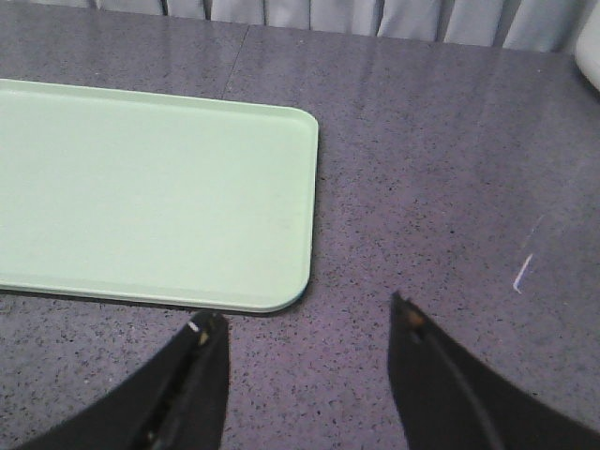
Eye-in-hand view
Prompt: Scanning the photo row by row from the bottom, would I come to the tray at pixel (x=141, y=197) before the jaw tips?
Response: no

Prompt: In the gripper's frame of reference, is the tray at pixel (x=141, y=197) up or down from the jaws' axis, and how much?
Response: down 5.6 centimeters

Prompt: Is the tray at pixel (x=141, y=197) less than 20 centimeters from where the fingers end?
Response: no

